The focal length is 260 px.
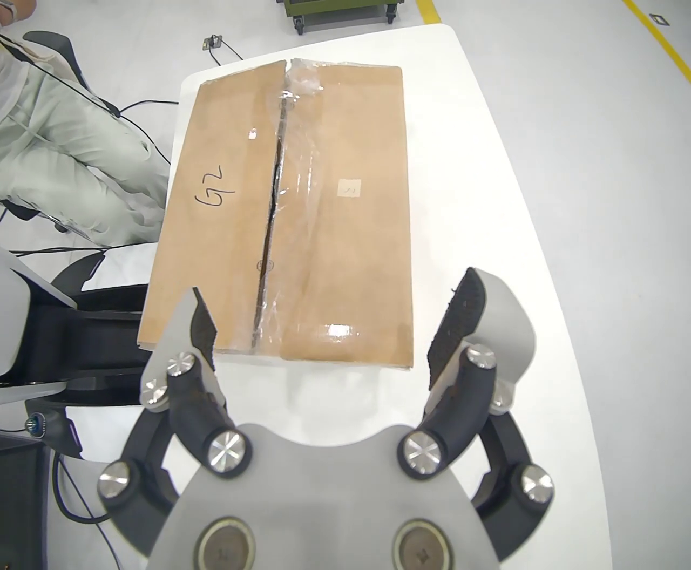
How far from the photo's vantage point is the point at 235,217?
0.24 m

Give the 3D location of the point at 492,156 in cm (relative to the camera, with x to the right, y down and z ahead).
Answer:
(25.2, -19.1, 39.2)

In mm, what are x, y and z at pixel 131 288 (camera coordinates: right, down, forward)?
(-547, 34, 677)

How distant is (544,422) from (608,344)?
90.3 cm

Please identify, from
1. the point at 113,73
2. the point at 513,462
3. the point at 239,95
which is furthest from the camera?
the point at 113,73

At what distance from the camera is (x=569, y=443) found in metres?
0.28

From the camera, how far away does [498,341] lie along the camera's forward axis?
77 millimetres

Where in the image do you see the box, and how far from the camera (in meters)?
(323, 189), 0.233 meters

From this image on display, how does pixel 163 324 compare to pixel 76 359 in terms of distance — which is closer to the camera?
pixel 163 324

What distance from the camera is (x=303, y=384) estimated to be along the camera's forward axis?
1.144ft

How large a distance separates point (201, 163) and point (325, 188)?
14.1 cm

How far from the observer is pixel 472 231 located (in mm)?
367

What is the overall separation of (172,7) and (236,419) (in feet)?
8.31

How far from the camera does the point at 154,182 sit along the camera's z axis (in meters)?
0.76

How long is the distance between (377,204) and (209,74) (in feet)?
1.89

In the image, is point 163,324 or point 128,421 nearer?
point 163,324

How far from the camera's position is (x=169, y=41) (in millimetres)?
1428

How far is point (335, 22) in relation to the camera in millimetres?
1324
